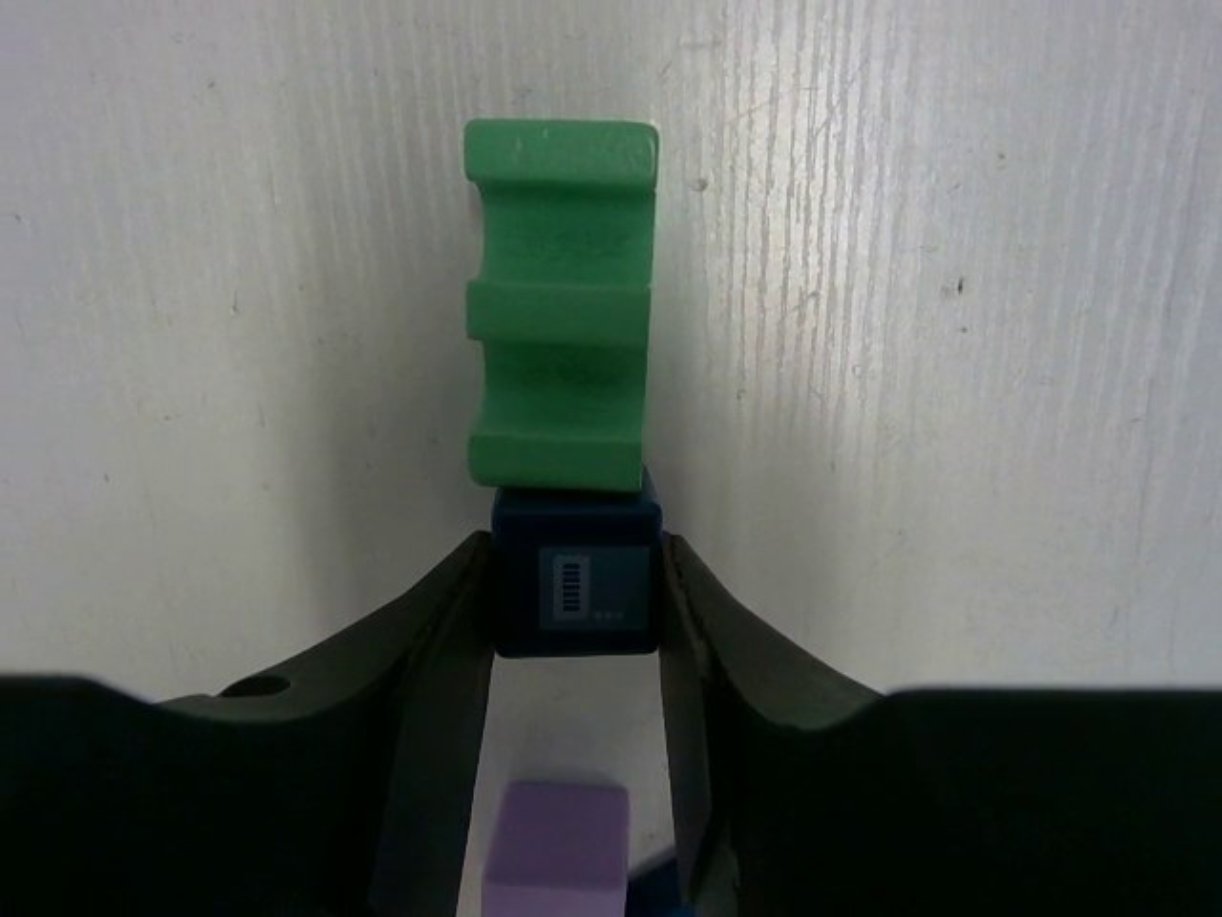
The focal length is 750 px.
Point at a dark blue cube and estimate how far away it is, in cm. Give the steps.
Location: (575, 553)
Edges: (495, 567), (659, 562)
Apparent size = √((659 - 495)² + (567 - 562)²) = 164 px
True size ≈ 2.9 cm
Distance from the camera = focal length · true size / apparent size = 750 · 2.9 / 164 = 13.3 cm
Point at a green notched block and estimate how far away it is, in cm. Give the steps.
Location: (558, 300)
Edges: (551, 486), (561, 121)
Apparent size = √((561 - 551)² + (486 - 121)²) = 365 px
True size ≈ 5.8 cm
Distance from the camera = focal length · true size / apparent size = 750 · 5.8 / 365 = 11.9 cm
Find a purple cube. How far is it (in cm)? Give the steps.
Location: (558, 860)
Edges: (491, 850), (627, 850)
Apparent size = 627 - 491 = 136 px
True size ≈ 2.9 cm
Distance from the camera = focal length · true size / apparent size = 750 · 2.9 / 136 = 16.0 cm
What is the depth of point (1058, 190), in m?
0.138
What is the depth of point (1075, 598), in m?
0.160
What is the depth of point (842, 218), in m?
0.142
